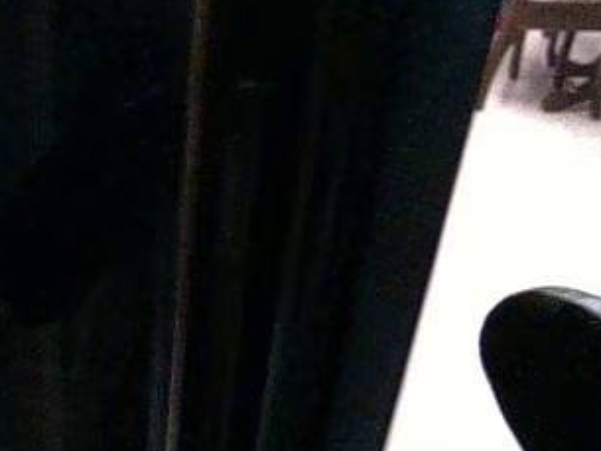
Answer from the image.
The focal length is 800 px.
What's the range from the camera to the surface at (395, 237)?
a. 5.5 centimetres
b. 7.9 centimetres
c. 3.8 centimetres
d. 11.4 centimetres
d.
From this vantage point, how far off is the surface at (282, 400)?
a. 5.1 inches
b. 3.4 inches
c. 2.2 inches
a.
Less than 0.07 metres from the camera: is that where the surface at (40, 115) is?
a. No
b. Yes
a.
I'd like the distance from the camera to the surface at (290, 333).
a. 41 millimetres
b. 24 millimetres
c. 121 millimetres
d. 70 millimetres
c.
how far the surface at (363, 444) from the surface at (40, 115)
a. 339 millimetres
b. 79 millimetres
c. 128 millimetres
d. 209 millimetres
b.
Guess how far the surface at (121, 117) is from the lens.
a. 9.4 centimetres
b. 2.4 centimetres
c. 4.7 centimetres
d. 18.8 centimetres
a.
